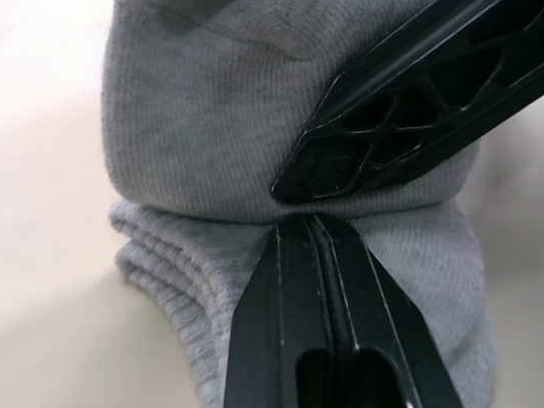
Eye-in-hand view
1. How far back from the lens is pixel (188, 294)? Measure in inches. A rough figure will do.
4
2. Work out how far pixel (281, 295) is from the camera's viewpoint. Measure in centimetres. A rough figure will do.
6
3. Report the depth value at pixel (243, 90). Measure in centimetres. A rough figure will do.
8
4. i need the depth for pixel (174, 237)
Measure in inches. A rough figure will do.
4
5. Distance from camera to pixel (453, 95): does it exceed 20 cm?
nope
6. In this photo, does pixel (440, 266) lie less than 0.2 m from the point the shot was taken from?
yep
